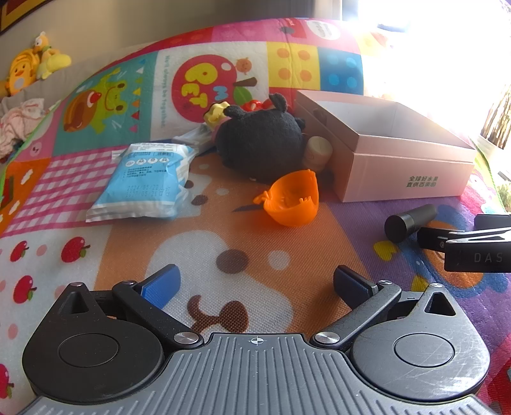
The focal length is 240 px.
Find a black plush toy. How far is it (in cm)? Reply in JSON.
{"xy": [260, 143], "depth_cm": 21.3}
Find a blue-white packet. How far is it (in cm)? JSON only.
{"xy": [143, 181], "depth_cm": 17.8}
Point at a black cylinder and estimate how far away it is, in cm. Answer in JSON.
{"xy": [409, 222], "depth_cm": 16.4}
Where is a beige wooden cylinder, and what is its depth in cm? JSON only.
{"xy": [318, 152], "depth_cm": 21.9}
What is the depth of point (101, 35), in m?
0.774
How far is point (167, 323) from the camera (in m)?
0.067
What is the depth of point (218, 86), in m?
0.364
